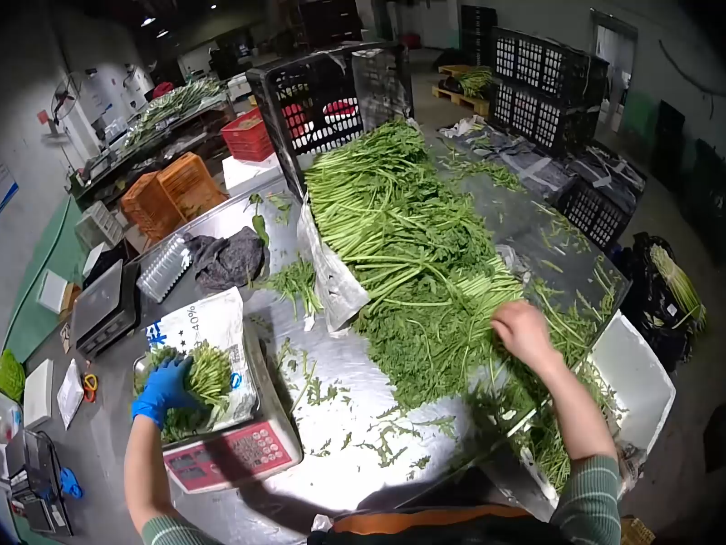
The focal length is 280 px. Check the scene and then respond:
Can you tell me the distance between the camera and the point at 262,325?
0.657 meters

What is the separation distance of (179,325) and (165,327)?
0.142 ft

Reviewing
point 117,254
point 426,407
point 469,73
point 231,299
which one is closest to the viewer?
point 426,407

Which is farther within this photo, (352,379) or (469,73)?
(469,73)

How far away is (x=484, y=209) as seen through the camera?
78.8cm

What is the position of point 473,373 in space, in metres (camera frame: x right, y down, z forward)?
(0.231, 0.207, 0.517)

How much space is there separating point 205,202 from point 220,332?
7.887ft

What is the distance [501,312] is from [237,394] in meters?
0.471

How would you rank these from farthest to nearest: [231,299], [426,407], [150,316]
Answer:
[150,316], [231,299], [426,407]

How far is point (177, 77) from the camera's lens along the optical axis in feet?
21.795

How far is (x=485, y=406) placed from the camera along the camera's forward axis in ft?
1.546

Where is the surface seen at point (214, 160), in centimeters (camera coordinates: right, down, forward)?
(-182.7, -141.0, 290.5)

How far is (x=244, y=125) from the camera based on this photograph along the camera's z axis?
1.817 m

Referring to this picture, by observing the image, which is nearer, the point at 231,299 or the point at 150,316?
the point at 231,299

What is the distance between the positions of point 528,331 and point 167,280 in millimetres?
966

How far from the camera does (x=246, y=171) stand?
1.892 metres

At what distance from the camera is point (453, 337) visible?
1.698 ft

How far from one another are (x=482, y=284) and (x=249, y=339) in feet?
1.728

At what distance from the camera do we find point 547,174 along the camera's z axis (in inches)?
41.06

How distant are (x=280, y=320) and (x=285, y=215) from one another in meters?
0.370

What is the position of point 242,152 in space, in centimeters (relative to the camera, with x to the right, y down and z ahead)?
(-97.3, -98.8, 197.7)

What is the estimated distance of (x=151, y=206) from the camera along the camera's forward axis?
2.022 metres
